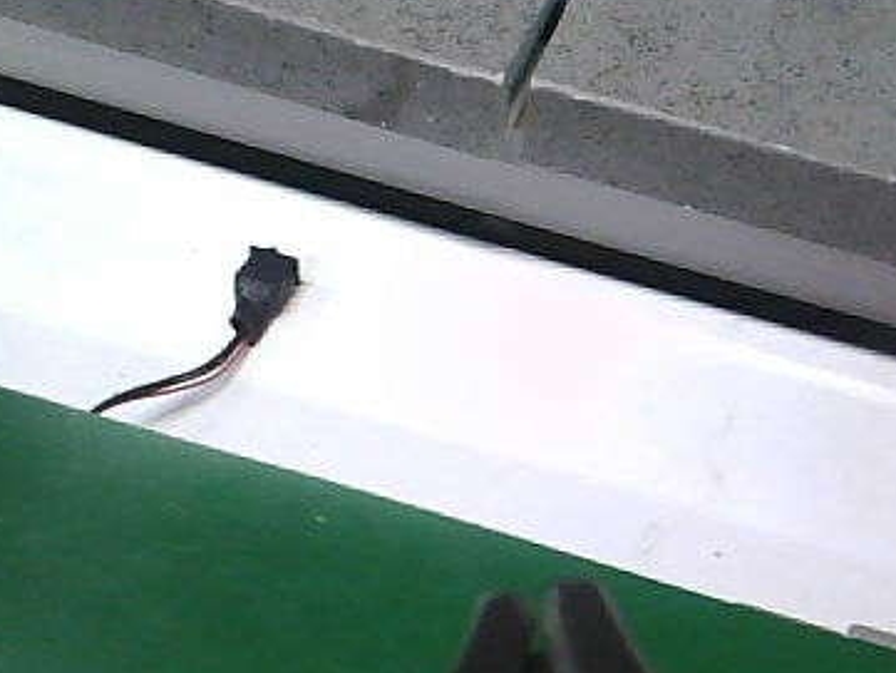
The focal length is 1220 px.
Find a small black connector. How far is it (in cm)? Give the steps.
Pixel: (271, 274)
Edges: (236, 334), (281, 255)
Span in the image = √((281 − 236)² + (334 − 255)²) = 91 px
Physical span ≈ 3.8 cm
Depth = focal length × physical span ÷ span in the image = 1220 × 3.8 ÷ 91 = 50.9 cm
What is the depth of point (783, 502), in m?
0.454
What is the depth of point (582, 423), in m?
0.469
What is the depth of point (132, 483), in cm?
35.2
